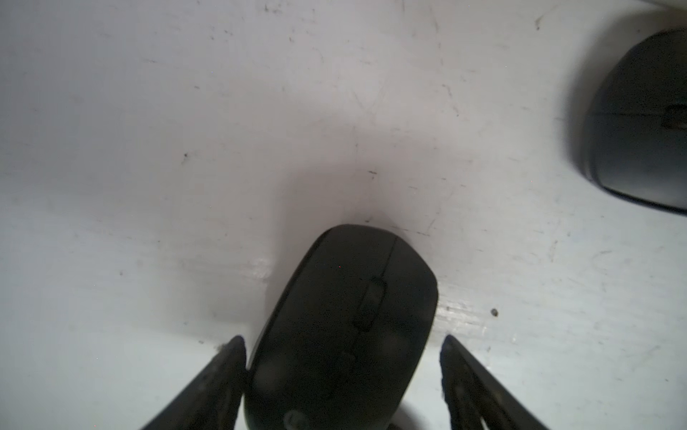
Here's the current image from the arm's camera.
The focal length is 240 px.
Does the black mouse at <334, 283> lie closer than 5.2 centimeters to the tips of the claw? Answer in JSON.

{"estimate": true}

